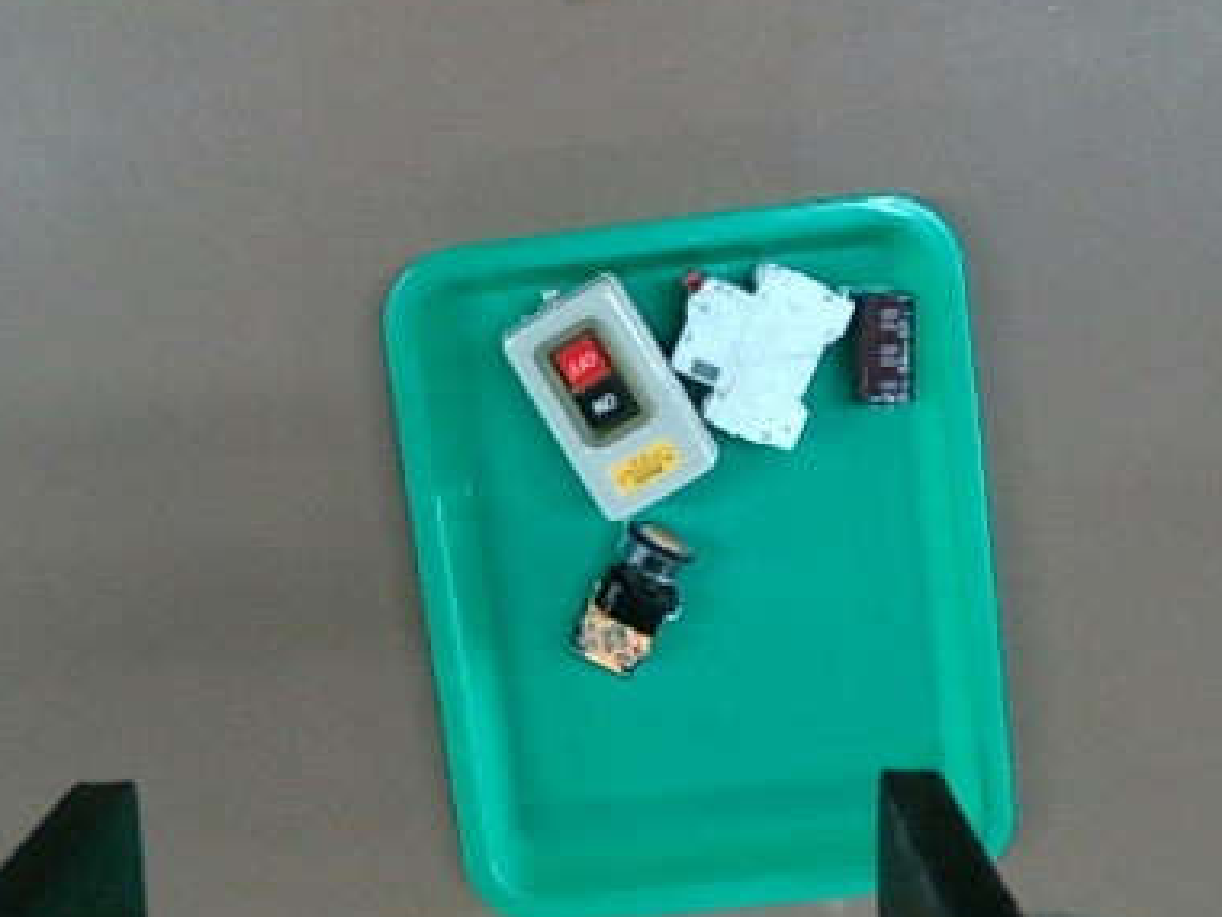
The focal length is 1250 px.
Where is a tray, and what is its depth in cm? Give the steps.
Location: (831, 651)
Edge pixels: (665, 224), (737, 906)
Apparent size = √((737 - 665)² + (906 - 224)²) = 686 px
Actual size ≈ 33.1 cm
Depth = focal length × actual size / apparent size = 1250 × 33.1 / 686 = 60.3 cm
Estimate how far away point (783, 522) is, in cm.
59.9
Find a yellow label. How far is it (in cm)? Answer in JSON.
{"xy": [654, 458], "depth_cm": 54.9}
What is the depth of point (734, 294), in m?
0.556
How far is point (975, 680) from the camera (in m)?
0.588
